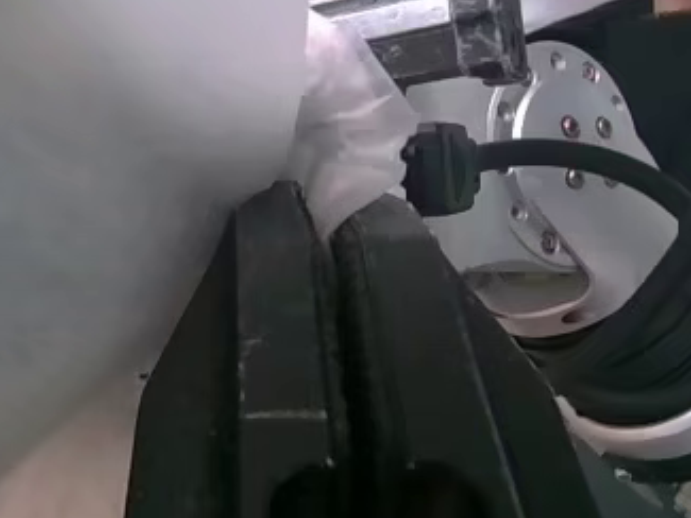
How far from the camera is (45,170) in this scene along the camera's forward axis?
68 mm

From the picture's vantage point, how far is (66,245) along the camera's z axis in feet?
0.237

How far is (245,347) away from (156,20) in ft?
0.092

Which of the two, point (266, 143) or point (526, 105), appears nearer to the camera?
point (266, 143)

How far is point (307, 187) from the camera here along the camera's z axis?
0.083 meters

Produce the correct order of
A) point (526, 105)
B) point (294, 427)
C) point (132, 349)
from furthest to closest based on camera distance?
point (526, 105) > point (132, 349) > point (294, 427)

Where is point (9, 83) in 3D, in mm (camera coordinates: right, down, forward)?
(-26, -14, 63)

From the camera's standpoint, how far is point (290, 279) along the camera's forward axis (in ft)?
0.233

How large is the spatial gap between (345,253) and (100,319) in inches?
0.97

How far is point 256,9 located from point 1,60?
24mm

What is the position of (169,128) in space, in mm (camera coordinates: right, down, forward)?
(-16, -12, 73)

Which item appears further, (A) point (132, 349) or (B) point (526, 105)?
(B) point (526, 105)

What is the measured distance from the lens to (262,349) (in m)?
0.066

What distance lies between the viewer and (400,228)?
7.8cm

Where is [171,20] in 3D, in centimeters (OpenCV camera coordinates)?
(-1.5, -2.0, 6.9)

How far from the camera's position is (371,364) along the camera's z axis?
0.221ft

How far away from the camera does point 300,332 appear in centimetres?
6.8

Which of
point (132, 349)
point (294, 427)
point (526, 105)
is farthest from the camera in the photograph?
point (526, 105)

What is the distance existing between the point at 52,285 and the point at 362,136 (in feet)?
0.114

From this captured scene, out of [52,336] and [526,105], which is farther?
[526,105]

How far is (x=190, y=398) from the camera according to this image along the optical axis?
2.58 inches
